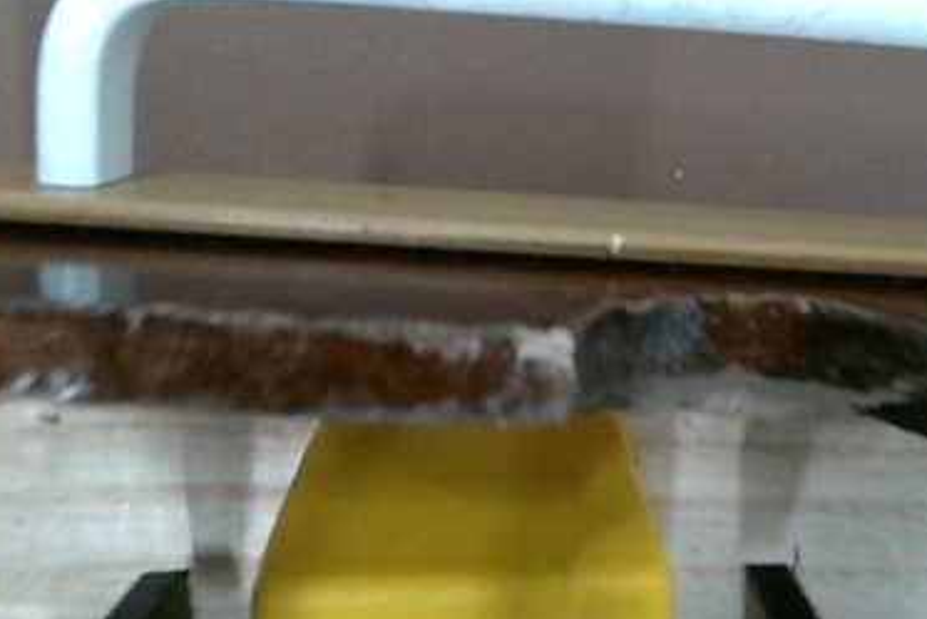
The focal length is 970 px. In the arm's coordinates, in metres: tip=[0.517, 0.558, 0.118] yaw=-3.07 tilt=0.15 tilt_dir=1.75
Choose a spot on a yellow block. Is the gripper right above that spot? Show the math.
Yellow block: at (463, 612)
Spot straight below the gripper: (484, 335)
Error right in the image ≈ 0.002 m
Error up in the image ≈ 0.034 m, after correcting for the viewing angle (in raw pixels, the point is below the landing spot)
Image right, in the arm's axes = (cos(yaw), sin(yaw)) = (cos(-3.07), sin(-3.07)) = (-0.997, -0.072)
Image up, in the arm's axes = (-sin(yaw), cos(yaw)) = (0.072, -0.997)
Move = error right × image right + error up × image up = 0.002 × (-0.997, -0.072) + 0.034 × (0.072, -0.997) = (0.000, -0.034) m
Target = tip + move = (0.517, 0.558) + (0.000, -0.034) = (0.517, 0.524) m
Length of the move = √(0.000² + (-0.034)²) = 0.034 m
Lined up (within 0.02 m)? 0.034 ≥ 0.02, so no
